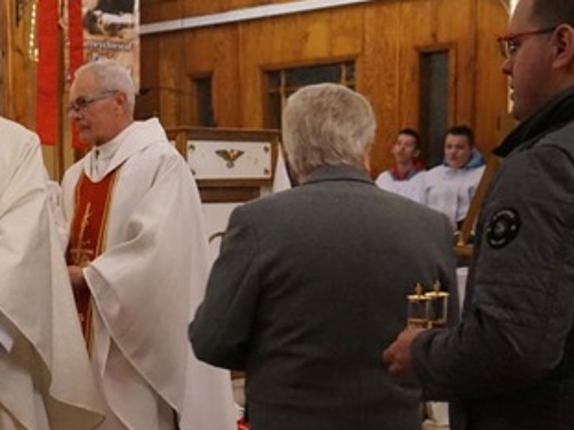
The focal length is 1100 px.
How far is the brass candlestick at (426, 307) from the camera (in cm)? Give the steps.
Edges: (435, 281), (435, 327)
True span ≈ 8.7 cm
Span in pixels = 327 − 281 = 46 px
Distance from the camera = focal length × true span / span in pixels = 1100 × 8.7 / 46 = 208.0 cm
